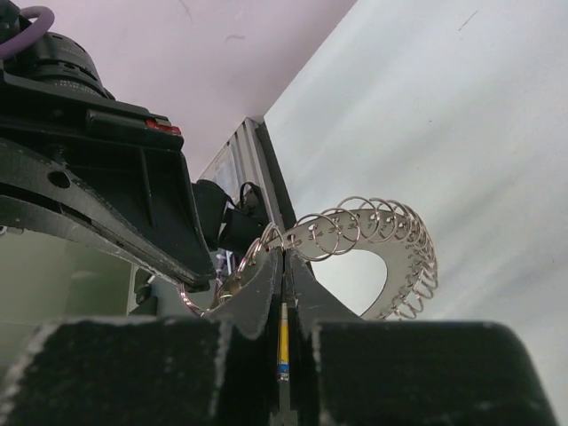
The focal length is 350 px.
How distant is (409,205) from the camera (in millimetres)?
356

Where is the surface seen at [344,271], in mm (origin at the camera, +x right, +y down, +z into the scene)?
(64, 63, 395)

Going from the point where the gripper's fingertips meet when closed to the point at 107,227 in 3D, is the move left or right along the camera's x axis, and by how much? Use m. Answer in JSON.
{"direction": "left", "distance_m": 0.082}

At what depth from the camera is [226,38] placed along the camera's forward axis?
61.8cm

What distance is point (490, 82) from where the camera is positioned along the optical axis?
334 mm

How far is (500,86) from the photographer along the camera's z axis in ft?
1.06

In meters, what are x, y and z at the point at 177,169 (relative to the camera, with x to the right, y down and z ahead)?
(-0.063, -0.027, 0.199)

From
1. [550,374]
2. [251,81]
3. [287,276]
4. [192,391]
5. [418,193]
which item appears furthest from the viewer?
[251,81]

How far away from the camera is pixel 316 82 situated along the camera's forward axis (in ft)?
1.88

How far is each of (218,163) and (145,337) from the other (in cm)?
76.1

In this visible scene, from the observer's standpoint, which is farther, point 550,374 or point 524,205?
point 524,205

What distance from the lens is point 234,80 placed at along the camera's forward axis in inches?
26.63

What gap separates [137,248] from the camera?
161 mm

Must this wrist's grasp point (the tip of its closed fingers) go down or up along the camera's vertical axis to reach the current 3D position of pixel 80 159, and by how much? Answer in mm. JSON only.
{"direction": "up", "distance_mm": 44}

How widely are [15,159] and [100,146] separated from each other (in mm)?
35

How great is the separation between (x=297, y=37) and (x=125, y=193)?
22.66 inches

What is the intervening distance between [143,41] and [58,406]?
69.1 centimetres

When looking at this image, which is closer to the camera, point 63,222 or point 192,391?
point 192,391

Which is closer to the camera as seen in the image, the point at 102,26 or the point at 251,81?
the point at 102,26

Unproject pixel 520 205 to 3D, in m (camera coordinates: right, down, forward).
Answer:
(0.188, -0.008, 0.278)

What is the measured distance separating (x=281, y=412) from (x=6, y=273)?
1518 millimetres

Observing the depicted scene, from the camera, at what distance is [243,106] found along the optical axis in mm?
720

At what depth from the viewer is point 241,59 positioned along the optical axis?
65.0 cm

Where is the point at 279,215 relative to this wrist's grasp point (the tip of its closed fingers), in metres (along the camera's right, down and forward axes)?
(-0.012, -0.017, 0.382)

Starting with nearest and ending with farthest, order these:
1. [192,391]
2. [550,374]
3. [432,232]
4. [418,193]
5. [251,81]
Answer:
[192,391] < [550,374] < [432,232] < [418,193] < [251,81]

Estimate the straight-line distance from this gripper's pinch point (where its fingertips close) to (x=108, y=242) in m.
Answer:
0.09

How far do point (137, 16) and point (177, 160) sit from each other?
0.51 metres
